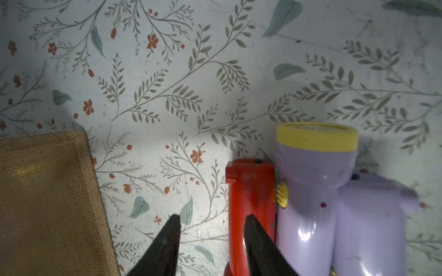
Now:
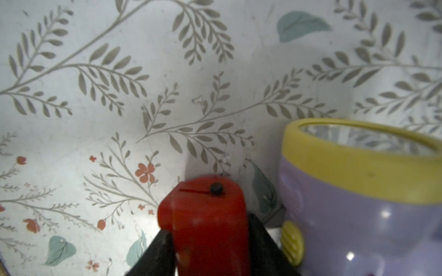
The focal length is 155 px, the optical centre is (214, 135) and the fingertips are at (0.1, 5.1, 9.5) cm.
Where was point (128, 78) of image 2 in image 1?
[191, 101]
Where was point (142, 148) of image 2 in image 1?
[195, 141]
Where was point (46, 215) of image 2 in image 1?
[136, 182]
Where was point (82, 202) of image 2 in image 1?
[157, 174]
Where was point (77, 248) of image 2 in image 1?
[150, 206]
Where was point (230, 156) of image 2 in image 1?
[247, 146]
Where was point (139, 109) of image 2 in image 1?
[196, 118]
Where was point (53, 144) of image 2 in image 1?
[147, 138]
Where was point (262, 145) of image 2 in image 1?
[267, 139]
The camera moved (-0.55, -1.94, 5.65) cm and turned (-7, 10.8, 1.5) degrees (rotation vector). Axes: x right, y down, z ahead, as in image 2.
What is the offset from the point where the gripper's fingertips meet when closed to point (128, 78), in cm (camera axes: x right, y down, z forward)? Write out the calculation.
In image 1: (191, 101)
Lens distortion: small
With the camera's turn undone = (191, 101) rotated by (7, -10.8, -1.5) degrees = (157, 79)
Parallax in x = 157 − 128 = 29 px
Pixels from centre = 157 − 214 = -57 px
Depth = (focal length × move right − pixels from centre × move ahead) ÷ parallax = (155 × (-0.55) − (-57) × 5.65) ÷ 29 = (-85.25 − (-322.05)) ÷ 29 = 236.8 ÷ 29 = 8.2 cm
Right of the camera ≈ -4.6 cm
Down from the camera ≈ -2.8 cm
From the fingertips = (right, down, depth) − fingertips = (-4.6, -2.8, 8.2) − (0.1, 5.1, 9.5) = (-4.7, -7.9, -1.3) cm
Between the fingers? no
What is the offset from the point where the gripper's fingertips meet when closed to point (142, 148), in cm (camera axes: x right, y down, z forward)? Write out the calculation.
In image 1: (195, 141)
Lens distortion: small
With the camera's turn undone = (195, 141) rotated by (7, -10.8, -1.5) degrees = (164, 123)
Parallax in y = 123 − 148 = -25 px
Pixels from centre = 123 − 135 = -12 px
Depth = (focal length × move down − pixels from centre × move ahead) ÷ parallax = (155 × (-1.94) − (-12) × 5.65) ÷ (-25) = (-300.7 − (-67.8)) ÷ (-25) = -232.9 ÷ (-25) = 9.3 cm
Right of the camera = (x − centre x) × depth ÷ focal length = (142 − 214) × 9.3 ÷ 155 = -4.3 cm
Down from the camera = (y − centre y) × depth ÷ focal length = (148 − 135) × 9.3 ÷ 155 = 0.8 cm
From the fingertips = (right, down, depth) − fingertips = (-4.3, 0.8, 9.3) − (0.1, 5.1, 9.5) = (-4.4, -4.3, -0.2) cm
Between the fingers? no
